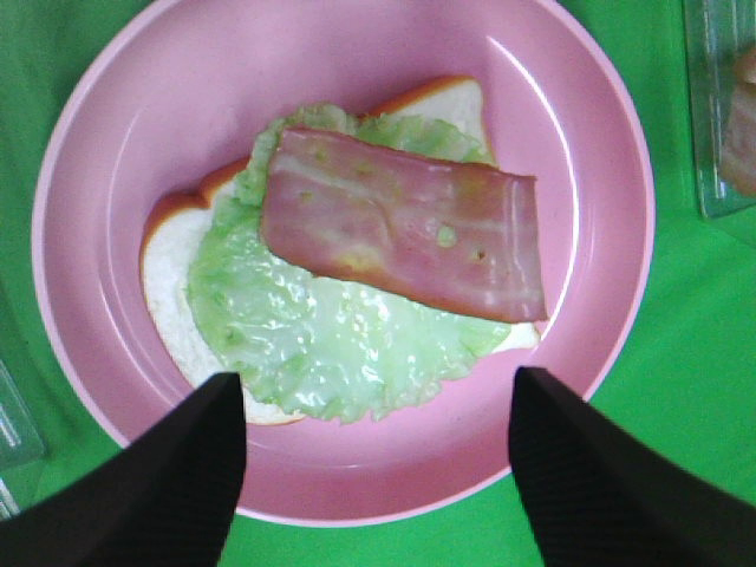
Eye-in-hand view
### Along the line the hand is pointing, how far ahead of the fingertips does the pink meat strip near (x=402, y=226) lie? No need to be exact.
0.06m.

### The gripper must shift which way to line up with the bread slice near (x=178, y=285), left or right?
Left.

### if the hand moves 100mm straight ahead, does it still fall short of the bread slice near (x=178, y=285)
No.

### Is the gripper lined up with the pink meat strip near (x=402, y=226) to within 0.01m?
No.

